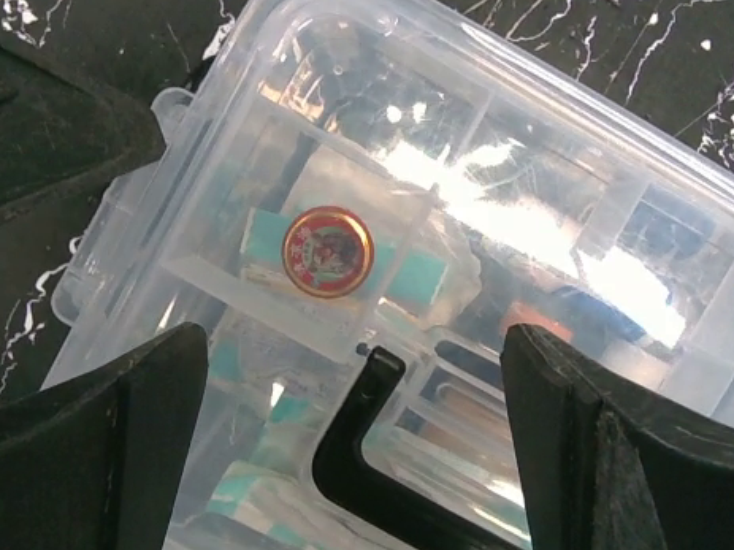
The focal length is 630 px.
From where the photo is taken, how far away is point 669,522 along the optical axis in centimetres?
6.7

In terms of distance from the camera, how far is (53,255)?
0.953 ft

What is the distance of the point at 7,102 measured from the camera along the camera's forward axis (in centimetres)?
12.9

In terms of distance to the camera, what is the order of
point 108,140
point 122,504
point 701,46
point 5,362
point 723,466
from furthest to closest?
1. point 5,362
2. point 701,46
3. point 108,140
4. point 122,504
5. point 723,466

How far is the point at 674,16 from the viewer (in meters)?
0.272

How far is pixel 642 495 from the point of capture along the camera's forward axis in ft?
0.240

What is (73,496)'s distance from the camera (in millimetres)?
84

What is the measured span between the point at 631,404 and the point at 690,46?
24.5cm

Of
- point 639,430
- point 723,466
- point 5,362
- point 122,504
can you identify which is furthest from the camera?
point 5,362

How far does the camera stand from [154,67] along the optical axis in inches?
11.05

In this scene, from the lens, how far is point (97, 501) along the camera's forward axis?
0.298ft

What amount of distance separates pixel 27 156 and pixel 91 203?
16.3 centimetres

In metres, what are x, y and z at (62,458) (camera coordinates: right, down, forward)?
(-0.039, 0.023, 0.081)

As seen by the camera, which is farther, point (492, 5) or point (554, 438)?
point (492, 5)

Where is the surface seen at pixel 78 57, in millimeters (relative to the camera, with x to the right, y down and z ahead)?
(-130, -98, 281)

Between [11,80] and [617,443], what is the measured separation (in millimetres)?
132

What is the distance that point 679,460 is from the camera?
65mm

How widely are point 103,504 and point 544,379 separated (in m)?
0.075

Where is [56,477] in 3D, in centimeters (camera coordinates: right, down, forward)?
(-3.9, 2.5, 7.9)

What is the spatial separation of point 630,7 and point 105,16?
0.235 metres

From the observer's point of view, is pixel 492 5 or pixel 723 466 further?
pixel 492 5

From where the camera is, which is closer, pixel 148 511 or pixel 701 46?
pixel 148 511

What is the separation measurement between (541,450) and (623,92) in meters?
0.215
